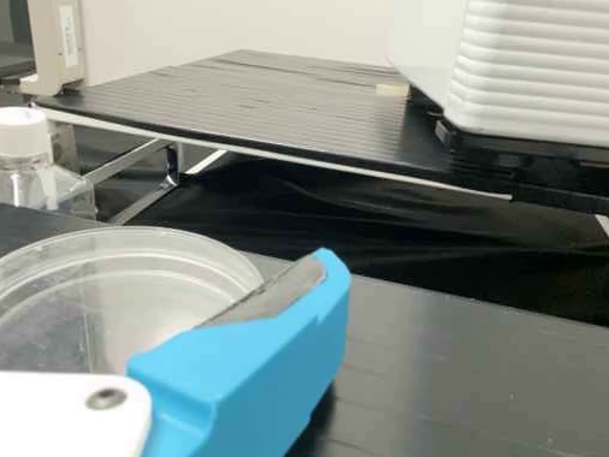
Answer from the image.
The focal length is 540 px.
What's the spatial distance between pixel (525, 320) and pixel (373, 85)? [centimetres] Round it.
54

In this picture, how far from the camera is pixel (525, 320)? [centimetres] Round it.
22

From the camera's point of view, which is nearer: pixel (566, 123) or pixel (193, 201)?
pixel (566, 123)

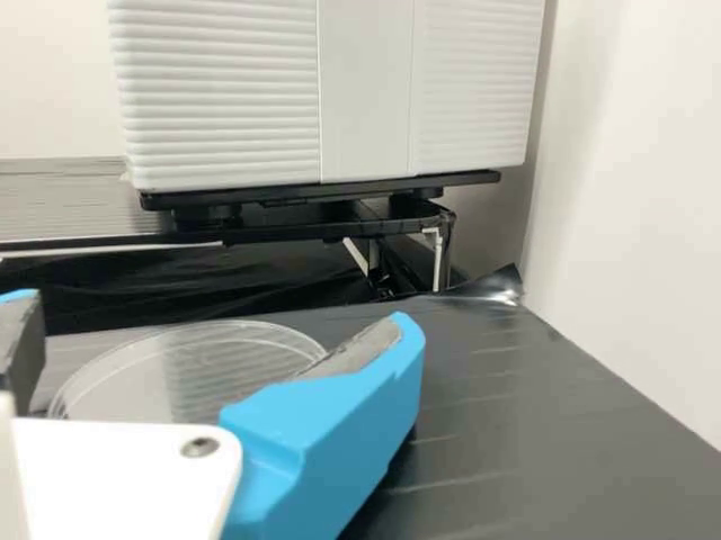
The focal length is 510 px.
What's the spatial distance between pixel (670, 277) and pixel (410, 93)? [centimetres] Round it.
22

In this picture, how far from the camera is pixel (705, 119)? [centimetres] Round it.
30

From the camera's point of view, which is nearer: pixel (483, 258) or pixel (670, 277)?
pixel (670, 277)

